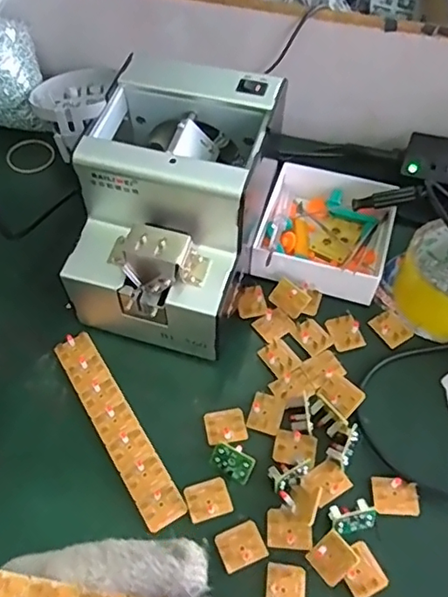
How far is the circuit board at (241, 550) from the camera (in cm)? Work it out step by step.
Opposite edges: (220, 556), (261, 537)
Physical span ≈ 3.1 cm
Apparent span = √((261 − 220)² + (556 − 537)²) = 45 px
Focal length ≈ 550 px
Depth = focal length × physical span / apparent span = 550 × 3.1 / 45 = 37.9 cm
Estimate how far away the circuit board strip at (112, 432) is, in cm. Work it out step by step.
Opposite edges: (68, 335), (170, 524)
Physical span ≈ 16.2 cm
Apparent span = √((170 − 68)² + (524 − 335)²) = 215 px
Depth = focal length × physical span / apparent span = 550 × 16.2 / 215 = 41.4 cm
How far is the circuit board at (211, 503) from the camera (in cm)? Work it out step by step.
Opposite edges: (187, 507), (229, 493)
Physical span ≈ 3.1 cm
Apparent span = √((229 − 187)² + (507 − 493)²) = 44 px
Depth = focal length × physical span / apparent span = 550 × 3.1 / 44 = 38.8 cm
